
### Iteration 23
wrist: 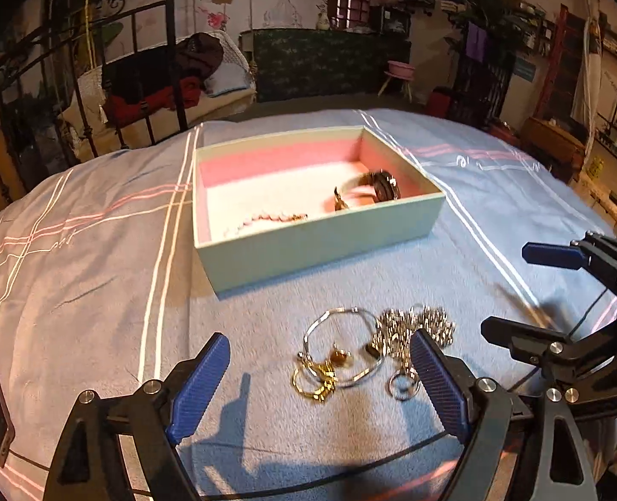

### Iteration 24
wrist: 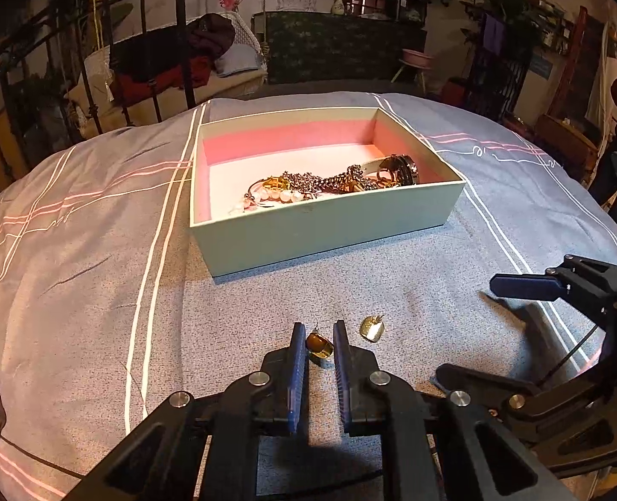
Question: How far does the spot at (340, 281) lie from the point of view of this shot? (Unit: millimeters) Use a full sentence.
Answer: The distance between the lens and the spot at (340, 281) is 168 mm.

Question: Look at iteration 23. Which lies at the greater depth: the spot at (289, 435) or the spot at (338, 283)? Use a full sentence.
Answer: Of the spot at (289, 435) and the spot at (338, 283), the one farther from the camera is the spot at (338, 283).

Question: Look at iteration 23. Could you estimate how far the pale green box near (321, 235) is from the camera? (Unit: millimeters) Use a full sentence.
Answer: The pale green box near (321, 235) sits 180 mm from the camera.

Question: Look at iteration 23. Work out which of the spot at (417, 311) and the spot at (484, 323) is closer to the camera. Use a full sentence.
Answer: Between the spot at (417, 311) and the spot at (484, 323), the one closer to the camera is the spot at (484, 323).

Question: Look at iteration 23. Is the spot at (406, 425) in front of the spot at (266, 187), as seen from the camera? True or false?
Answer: true

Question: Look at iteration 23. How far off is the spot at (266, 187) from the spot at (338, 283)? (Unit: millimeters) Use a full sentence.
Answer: The distance of the spot at (338, 283) from the spot at (266, 187) is about 145 mm.

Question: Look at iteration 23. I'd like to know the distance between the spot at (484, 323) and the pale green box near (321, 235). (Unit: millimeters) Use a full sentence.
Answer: Measured point to point, the spot at (484, 323) and the pale green box near (321, 235) are 119 mm apart.

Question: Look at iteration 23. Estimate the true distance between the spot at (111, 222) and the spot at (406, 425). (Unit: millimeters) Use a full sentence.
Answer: The 3D distance between the spot at (111, 222) and the spot at (406, 425) comes to 361 mm.

